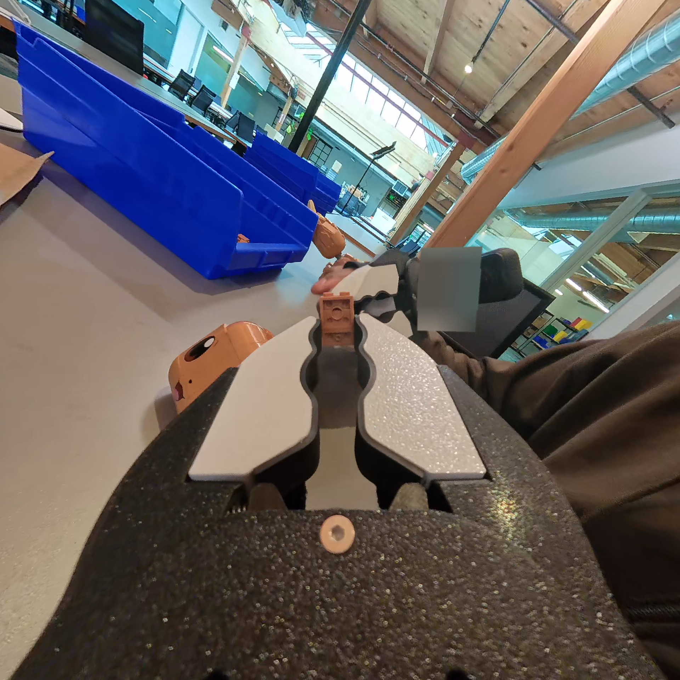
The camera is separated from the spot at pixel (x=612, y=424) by 249 millimeters.
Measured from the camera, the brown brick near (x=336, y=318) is 136 millimeters away.
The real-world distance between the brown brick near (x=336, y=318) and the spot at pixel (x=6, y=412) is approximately 153 millimeters.
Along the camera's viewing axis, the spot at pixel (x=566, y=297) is 4278 millimeters out.
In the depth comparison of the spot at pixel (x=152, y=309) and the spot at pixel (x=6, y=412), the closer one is the spot at pixel (x=6, y=412).
